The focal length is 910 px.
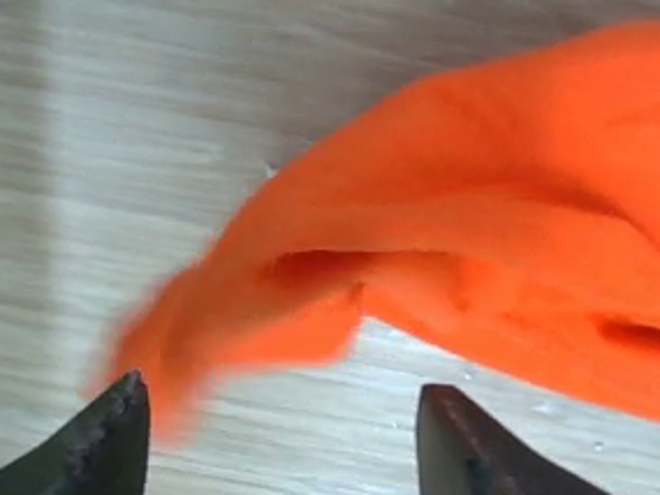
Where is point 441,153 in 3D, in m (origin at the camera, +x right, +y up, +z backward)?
(0.025, 0.021, -0.208)

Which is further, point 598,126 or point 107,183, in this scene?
point 107,183

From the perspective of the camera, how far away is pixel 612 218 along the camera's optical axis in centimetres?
21.1

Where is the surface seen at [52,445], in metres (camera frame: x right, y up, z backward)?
(-0.036, -0.025, -0.115)

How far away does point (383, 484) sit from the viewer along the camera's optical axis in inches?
10.63

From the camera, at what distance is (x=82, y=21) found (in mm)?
227

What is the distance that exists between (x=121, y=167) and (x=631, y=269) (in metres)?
0.130

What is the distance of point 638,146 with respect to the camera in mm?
204

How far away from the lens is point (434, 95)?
0.207 meters

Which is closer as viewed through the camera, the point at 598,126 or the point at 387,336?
the point at 598,126

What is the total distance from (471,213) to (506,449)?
0.100 metres

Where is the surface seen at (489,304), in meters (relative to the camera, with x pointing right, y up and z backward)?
(0.039, -0.014, -0.223)

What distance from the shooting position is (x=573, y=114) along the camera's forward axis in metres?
0.202

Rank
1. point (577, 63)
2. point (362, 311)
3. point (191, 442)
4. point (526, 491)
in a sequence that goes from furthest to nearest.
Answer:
point (191, 442) → point (362, 311) → point (577, 63) → point (526, 491)

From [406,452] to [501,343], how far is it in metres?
0.051

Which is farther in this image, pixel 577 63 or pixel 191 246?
pixel 191 246

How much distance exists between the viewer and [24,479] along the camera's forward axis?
0.331ft

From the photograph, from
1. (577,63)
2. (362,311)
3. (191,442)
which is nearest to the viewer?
(577,63)

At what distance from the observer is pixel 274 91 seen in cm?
23.1

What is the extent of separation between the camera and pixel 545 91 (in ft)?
0.661

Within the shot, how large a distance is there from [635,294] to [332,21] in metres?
0.098

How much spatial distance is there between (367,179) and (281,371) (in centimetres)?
7.6
